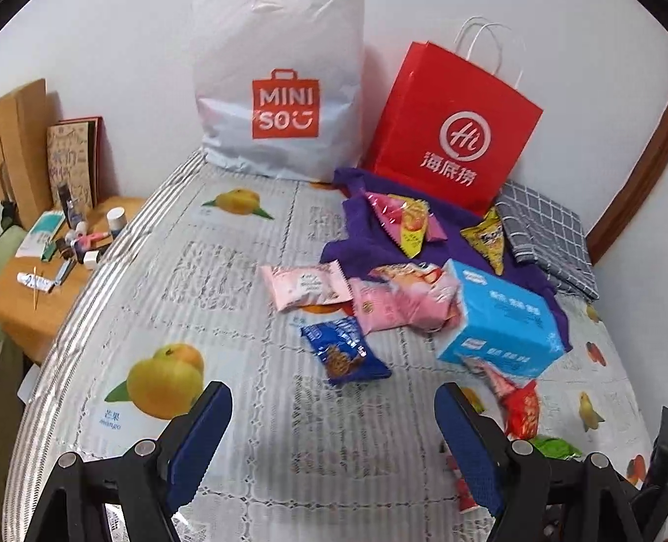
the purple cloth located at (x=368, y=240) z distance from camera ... 29.9 cm.
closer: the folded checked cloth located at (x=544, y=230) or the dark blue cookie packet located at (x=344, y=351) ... The dark blue cookie packet.
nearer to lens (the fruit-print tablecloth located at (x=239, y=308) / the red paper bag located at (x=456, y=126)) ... The fruit-print tablecloth.
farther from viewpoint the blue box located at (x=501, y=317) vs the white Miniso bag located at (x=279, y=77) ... The white Miniso bag.
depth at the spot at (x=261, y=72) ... 31.6 cm.
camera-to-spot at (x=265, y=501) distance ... 13.6 cm.
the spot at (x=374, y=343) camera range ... 25.6 cm.
